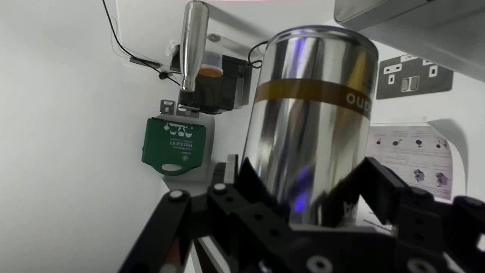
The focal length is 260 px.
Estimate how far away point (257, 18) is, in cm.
79.8
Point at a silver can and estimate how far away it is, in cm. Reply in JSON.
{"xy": [308, 131], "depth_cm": 13.0}
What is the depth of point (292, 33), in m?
0.140
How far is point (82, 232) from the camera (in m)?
1.515
